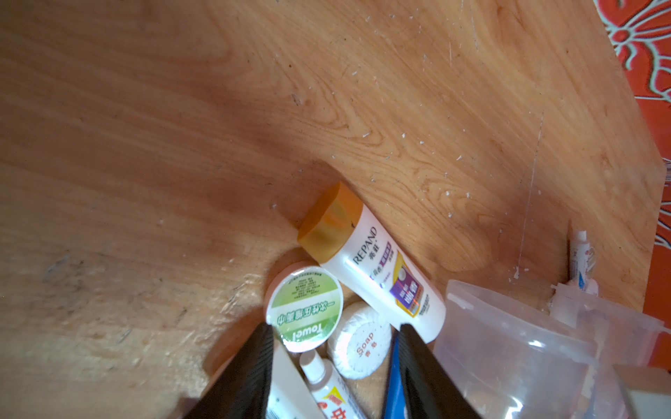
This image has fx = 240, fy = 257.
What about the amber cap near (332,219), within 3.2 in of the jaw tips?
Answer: Yes.
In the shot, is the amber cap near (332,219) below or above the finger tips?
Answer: Above.
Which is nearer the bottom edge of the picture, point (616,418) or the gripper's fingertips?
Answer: Point (616,418).
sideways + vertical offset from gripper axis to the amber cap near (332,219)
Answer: Left by 0.1 in, up by 1.1 in.
